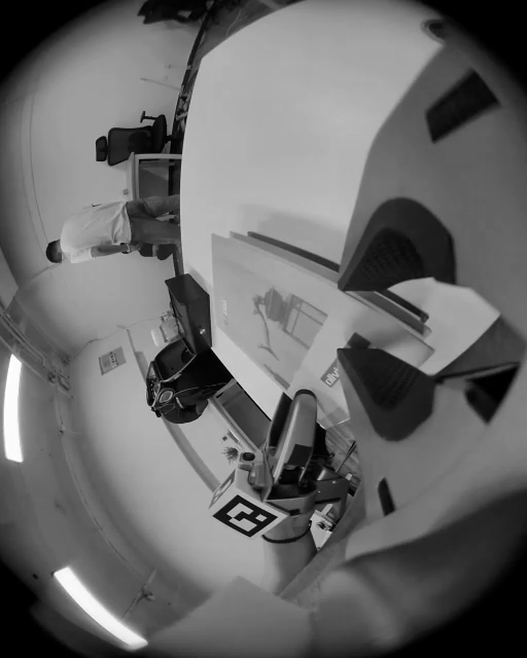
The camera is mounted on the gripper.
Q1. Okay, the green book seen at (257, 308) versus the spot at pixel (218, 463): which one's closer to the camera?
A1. green book seen at (257, 308)

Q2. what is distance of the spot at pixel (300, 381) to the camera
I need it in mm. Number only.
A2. 169

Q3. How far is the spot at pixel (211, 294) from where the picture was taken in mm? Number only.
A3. 399

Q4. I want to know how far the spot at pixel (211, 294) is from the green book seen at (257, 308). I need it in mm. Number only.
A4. 268

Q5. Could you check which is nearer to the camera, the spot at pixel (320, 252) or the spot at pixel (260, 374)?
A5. spot at pixel (320, 252)

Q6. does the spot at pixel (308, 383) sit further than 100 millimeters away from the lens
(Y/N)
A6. Y.

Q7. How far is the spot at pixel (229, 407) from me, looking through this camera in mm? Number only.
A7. 2359

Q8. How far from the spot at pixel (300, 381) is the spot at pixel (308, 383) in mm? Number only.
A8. 11

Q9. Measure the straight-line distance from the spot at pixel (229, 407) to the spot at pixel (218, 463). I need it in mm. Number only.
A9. 889

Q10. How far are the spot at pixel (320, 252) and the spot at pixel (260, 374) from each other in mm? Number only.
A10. 313

